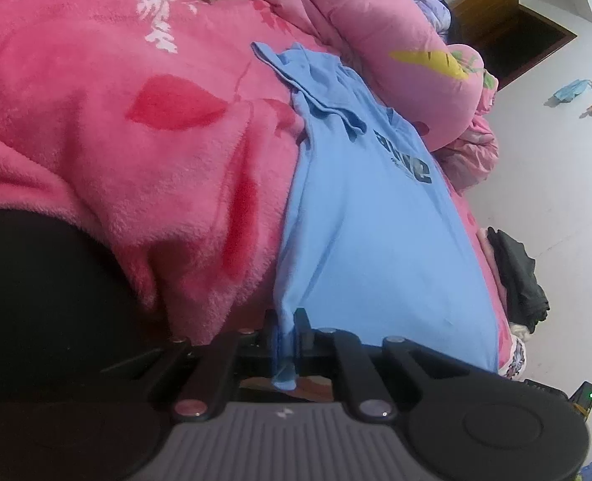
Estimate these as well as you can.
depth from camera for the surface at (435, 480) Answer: approx. 3.7 centimeters
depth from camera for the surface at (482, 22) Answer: approx. 179.6 centimeters
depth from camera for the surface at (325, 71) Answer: approx. 41.1 centimeters
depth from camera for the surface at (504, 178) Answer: approx. 158.5 centimeters
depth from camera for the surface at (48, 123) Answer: approx. 8.0 centimeters
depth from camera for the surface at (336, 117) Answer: approx. 30.4 centimeters
